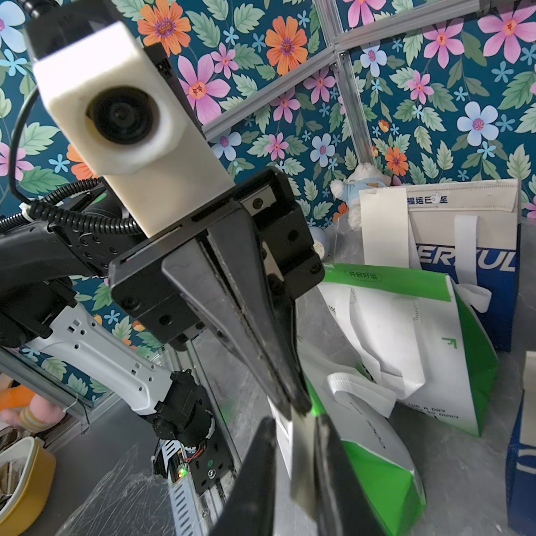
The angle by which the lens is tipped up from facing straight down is 57 degrees.
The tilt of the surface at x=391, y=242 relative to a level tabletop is 72 degrees.
